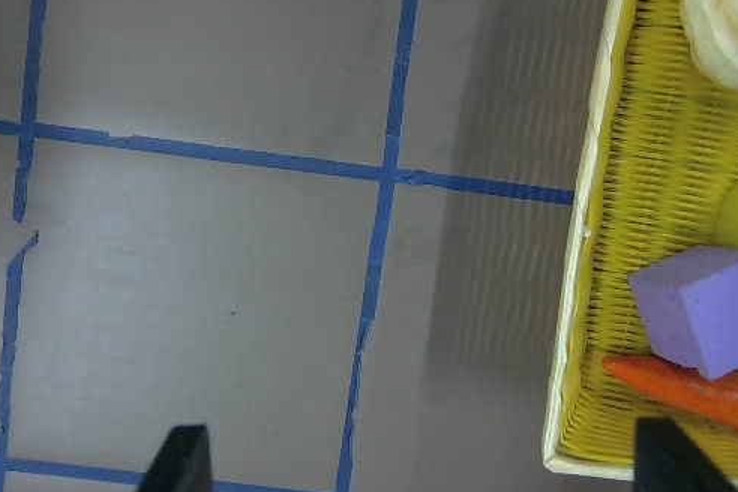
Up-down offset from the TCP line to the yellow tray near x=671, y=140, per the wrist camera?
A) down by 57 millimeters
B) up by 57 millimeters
B) up by 57 millimeters
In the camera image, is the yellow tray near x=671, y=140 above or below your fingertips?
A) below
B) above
B) above
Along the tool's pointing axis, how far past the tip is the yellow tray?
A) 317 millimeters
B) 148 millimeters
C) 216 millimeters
A) 317 millimeters
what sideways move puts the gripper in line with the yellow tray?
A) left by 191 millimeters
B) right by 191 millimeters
B) right by 191 millimeters
